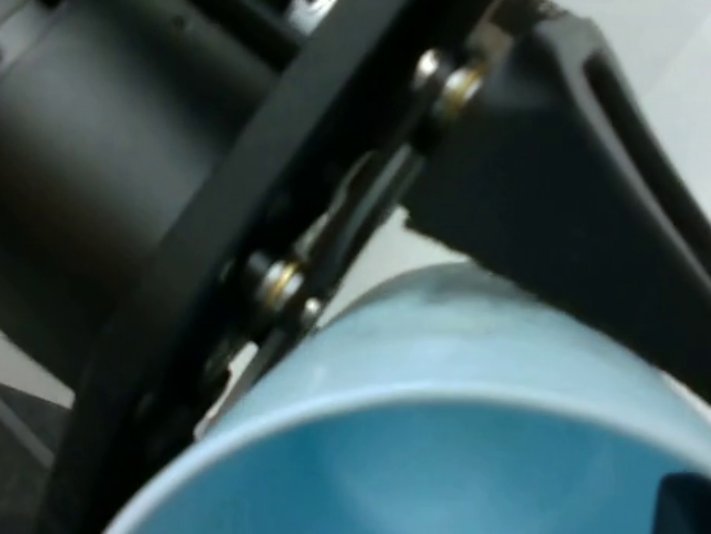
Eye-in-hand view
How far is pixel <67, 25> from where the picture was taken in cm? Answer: 13.2cm
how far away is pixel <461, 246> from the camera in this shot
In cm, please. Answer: 12.3cm
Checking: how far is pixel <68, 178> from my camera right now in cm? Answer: 12.9cm
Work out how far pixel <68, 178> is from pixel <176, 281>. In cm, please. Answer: 2.9cm
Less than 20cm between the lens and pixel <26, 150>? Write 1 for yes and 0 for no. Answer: 1
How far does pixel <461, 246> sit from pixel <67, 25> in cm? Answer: 6.3cm
